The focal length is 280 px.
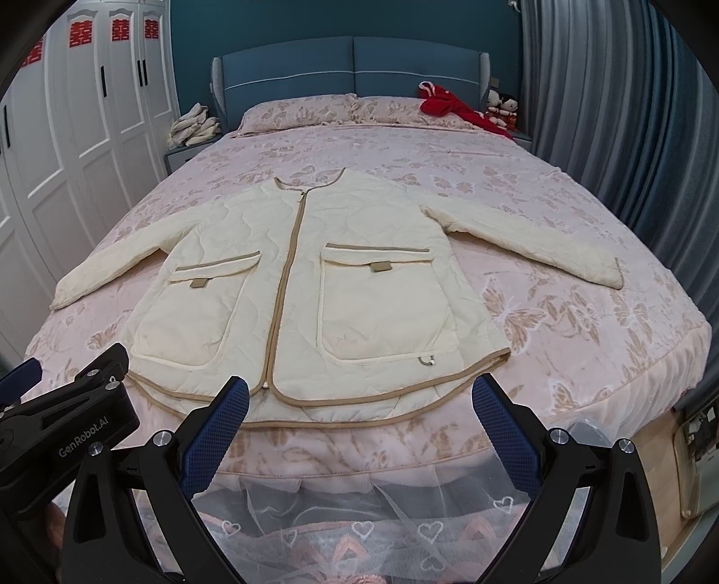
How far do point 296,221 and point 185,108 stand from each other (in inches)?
84.58

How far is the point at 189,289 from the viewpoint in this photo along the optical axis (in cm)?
36.1

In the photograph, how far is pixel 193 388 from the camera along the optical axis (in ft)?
0.829

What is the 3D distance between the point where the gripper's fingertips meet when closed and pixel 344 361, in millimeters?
155

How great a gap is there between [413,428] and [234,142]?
1.526 m

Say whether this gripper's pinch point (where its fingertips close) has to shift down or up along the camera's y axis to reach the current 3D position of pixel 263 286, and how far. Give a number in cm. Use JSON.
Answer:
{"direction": "up", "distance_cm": 5.9}

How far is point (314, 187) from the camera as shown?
25.55 inches

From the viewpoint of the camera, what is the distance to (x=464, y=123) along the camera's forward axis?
1305 millimetres

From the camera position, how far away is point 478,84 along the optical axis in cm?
140.6

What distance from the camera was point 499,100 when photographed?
1.544m

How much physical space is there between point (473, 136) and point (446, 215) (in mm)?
1133

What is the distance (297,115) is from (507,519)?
172.1cm

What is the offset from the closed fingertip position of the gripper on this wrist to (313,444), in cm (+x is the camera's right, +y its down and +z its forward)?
(-4.8, 10.3, 11.9)

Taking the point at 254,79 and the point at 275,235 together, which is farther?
the point at 254,79

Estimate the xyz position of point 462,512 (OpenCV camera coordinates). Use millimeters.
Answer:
(93, 193, 192)

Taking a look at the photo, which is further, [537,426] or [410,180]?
[410,180]

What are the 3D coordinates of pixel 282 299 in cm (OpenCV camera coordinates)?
(-10.1, -0.4, 34.9)

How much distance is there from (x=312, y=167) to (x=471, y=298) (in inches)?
25.99

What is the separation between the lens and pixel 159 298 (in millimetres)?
347

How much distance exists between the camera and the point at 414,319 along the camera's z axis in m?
0.316

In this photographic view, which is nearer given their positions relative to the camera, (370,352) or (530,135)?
(370,352)

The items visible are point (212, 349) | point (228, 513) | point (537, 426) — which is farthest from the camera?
point (212, 349)

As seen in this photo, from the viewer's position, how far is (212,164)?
3.019ft

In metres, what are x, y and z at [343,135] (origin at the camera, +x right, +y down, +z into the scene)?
(-0.083, -0.754, 1.101)

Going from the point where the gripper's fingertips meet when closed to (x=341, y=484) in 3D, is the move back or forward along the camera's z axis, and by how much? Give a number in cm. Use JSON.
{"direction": "forward", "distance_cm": 9.4}

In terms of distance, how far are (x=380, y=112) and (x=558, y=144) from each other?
1205mm

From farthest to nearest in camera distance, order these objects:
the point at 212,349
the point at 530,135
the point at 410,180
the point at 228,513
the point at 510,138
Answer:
the point at 530,135, the point at 510,138, the point at 410,180, the point at 212,349, the point at 228,513
